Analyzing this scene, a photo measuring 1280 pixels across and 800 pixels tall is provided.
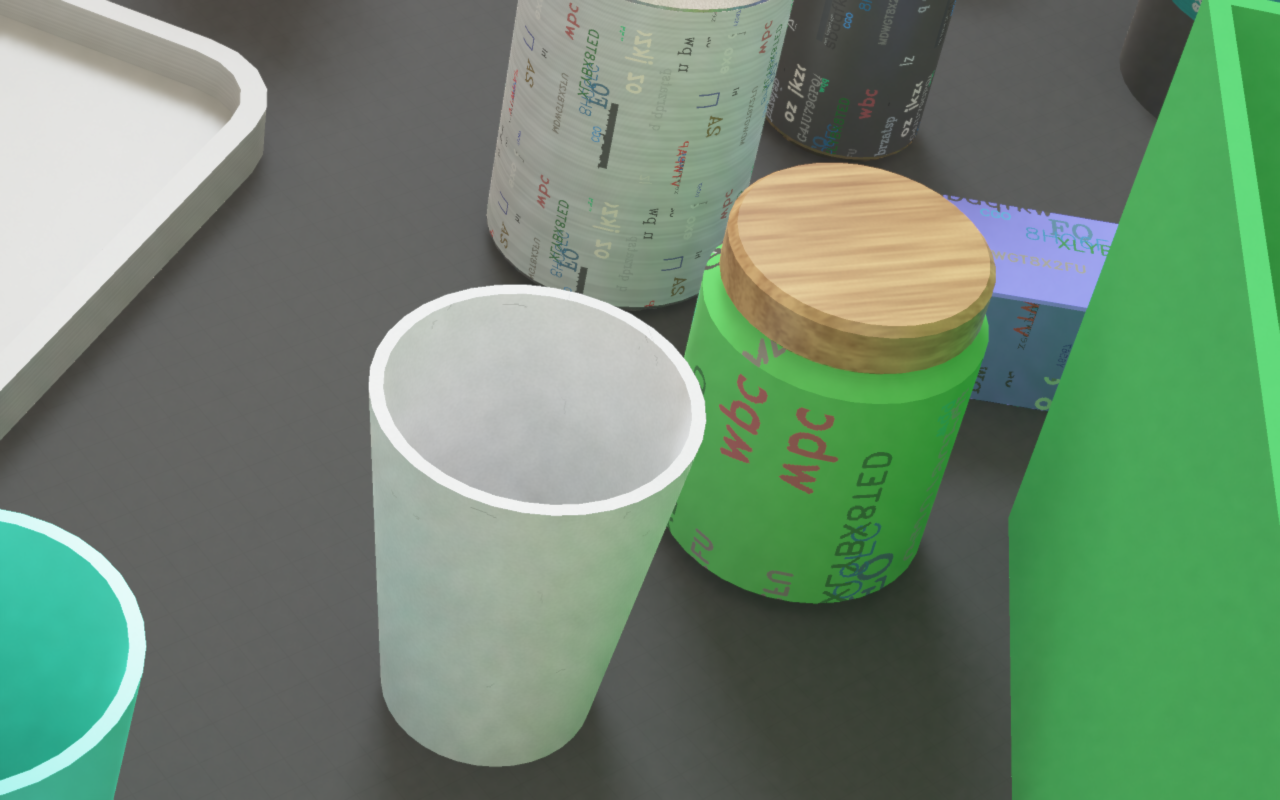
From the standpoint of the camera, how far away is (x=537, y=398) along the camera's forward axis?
554 millimetres

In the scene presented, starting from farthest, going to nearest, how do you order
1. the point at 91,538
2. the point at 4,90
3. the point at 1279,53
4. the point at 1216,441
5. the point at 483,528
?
the point at 4,90 → the point at 91,538 → the point at 1279,53 → the point at 483,528 → the point at 1216,441

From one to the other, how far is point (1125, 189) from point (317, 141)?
0.855 feet

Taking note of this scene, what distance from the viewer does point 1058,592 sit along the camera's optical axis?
1.865 ft

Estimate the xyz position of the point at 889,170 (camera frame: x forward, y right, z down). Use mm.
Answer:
(761, 80, -73)

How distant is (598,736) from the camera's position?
569 mm

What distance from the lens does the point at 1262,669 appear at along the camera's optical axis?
400mm

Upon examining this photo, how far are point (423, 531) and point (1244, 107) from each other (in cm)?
19.4

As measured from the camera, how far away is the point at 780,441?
1.873ft

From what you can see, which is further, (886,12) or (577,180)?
(886,12)

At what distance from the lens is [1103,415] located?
21.93 inches

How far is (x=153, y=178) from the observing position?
2.273 feet

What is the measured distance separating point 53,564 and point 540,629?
106mm

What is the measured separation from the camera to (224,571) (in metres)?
0.59

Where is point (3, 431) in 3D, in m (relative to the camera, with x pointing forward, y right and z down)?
(0.609, -0.162, 0.008)

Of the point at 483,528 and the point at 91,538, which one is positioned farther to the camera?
the point at 91,538

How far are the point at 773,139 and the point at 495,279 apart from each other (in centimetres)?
12.2
